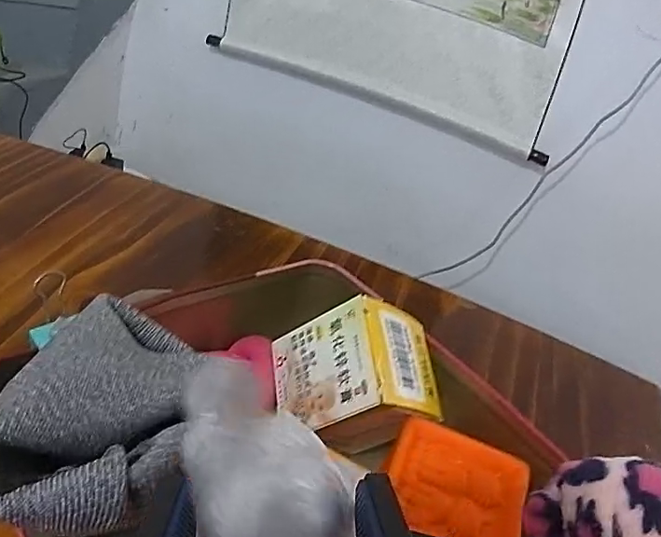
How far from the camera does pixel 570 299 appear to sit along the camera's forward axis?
1.189 metres

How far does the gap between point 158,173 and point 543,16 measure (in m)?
1.037

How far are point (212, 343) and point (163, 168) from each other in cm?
131.8

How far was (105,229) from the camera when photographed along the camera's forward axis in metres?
0.362

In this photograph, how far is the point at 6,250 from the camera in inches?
12.52

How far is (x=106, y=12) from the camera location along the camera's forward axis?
1249 mm

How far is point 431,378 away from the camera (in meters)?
0.225

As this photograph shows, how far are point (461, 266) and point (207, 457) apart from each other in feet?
3.933

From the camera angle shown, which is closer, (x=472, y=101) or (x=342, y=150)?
(x=472, y=101)

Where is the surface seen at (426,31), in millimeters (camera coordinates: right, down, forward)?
(200, -483, 1086)

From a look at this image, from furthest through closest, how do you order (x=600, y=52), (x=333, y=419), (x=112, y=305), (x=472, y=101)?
1. (x=472, y=101)
2. (x=600, y=52)
3. (x=333, y=419)
4. (x=112, y=305)

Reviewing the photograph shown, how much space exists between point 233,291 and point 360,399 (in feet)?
0.273

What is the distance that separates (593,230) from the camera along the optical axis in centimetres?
111.1

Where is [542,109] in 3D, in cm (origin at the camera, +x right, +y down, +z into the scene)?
(42.1, -32.2, 105.9)

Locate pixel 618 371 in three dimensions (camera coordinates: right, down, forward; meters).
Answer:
(0.213, 0.069, 0.379)

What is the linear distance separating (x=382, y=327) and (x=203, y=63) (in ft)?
4.115

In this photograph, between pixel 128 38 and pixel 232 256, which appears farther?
pixel 128 38

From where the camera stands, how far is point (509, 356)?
35.6 cm

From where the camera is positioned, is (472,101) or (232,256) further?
(472,101)

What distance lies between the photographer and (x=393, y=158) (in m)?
1.225

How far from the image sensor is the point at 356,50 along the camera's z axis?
115.9 centimetres

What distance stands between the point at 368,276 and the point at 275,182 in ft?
3.304

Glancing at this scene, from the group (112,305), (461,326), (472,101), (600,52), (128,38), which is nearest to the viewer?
(112,305)
